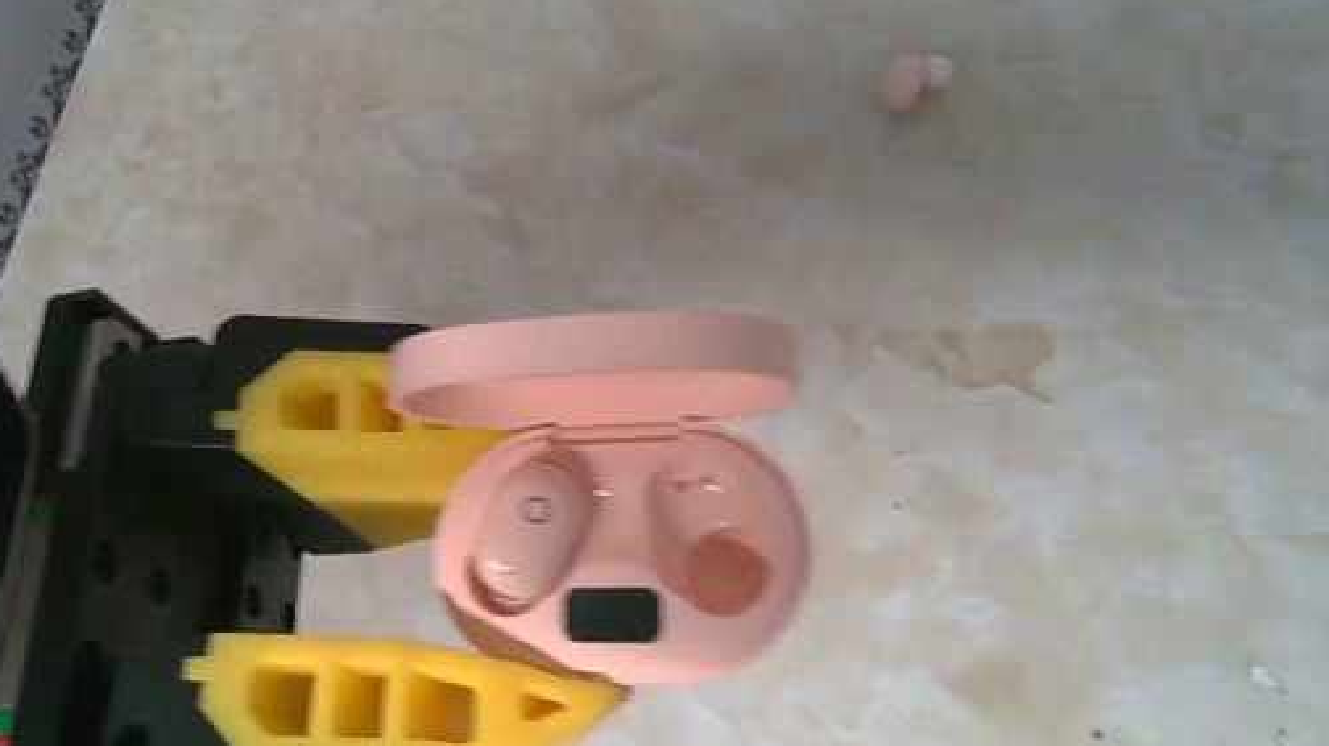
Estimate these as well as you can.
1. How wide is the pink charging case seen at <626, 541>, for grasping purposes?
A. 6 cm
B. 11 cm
A
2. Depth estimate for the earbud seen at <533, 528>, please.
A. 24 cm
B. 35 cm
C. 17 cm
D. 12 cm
C
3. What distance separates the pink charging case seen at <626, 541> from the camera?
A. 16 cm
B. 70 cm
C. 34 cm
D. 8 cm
A
